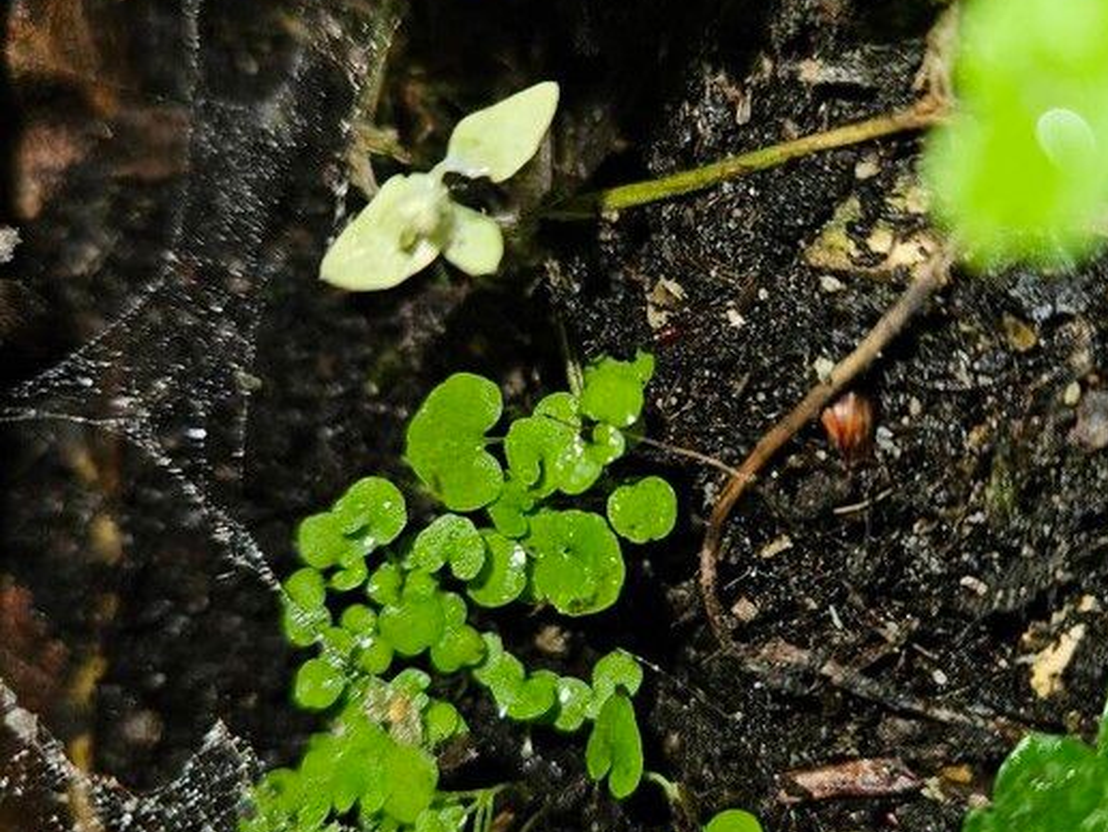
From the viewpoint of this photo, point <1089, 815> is 4.5 inches away.
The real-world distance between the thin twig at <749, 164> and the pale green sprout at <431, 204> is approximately 0.9 inches.
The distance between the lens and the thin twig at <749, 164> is 5.3 inches.
